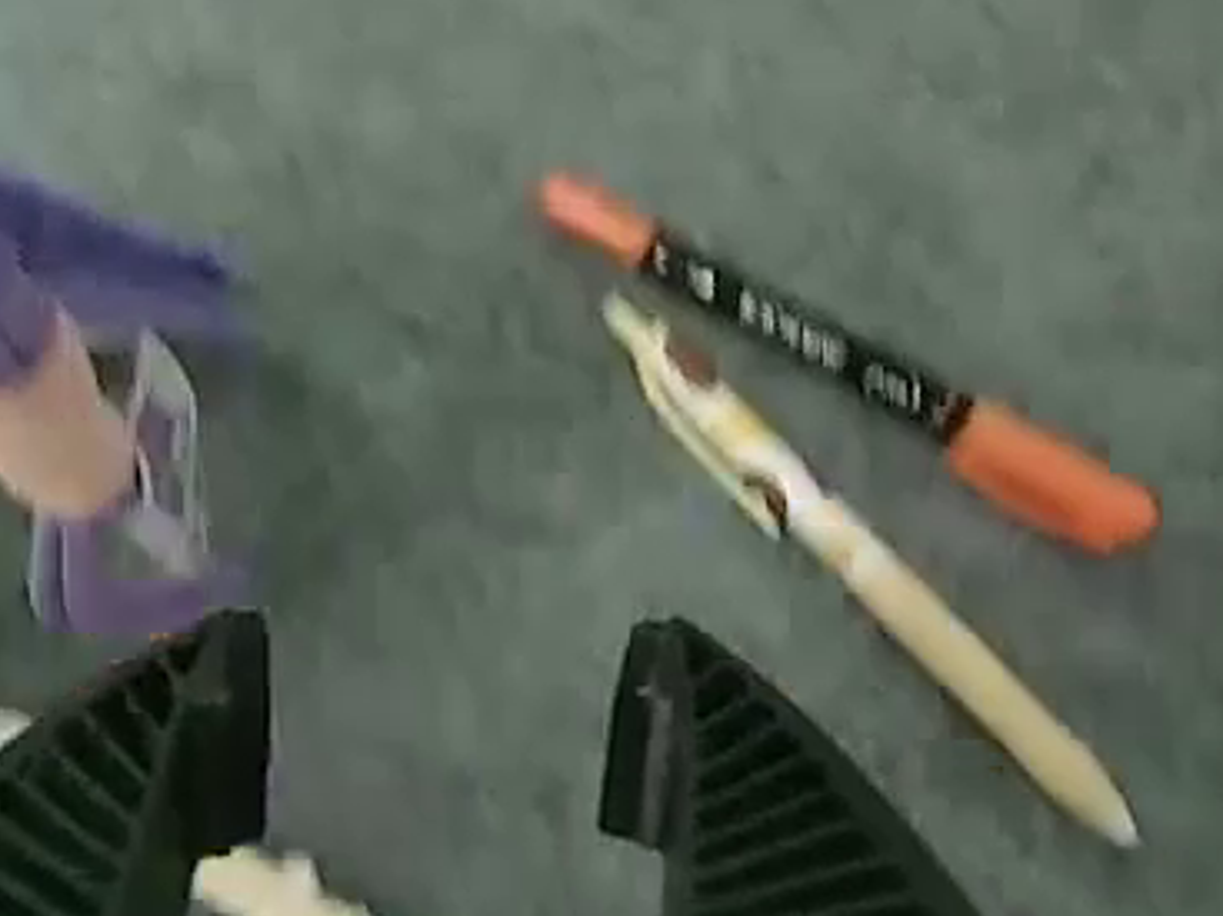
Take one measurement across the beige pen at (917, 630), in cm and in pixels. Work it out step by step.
Physical span ≈ 14.4 cm
Edge pixels: (603, 316), (1136, 849)
Span in pixels = √((1136 − 603)² + (849 − 316)²) = 754 px
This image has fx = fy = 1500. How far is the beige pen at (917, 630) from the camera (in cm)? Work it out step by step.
Distance = focal length × physical span ÷ span in pixels = 1500 × 14.4 ÷ 754 = 28.6 cm
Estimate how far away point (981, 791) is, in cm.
29.0
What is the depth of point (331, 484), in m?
0.309
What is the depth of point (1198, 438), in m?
0.314
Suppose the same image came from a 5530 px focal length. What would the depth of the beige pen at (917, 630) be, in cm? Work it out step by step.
Distance = focal length × physical span ÷ span in pixels = 5530 × 14.4 ÷ 754 = 105.6 cm
